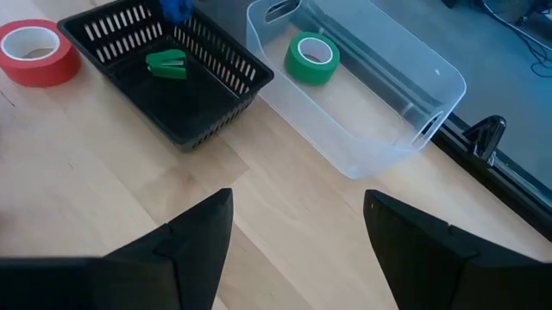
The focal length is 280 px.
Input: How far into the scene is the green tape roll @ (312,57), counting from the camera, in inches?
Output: Approximately 13.6 inches
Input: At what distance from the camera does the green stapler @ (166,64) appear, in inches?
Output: Approximately 11.2 inches
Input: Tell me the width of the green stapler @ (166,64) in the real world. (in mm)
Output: Approximately 37 millimetres
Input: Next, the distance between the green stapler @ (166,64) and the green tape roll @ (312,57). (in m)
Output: Approximately 0.171 metres
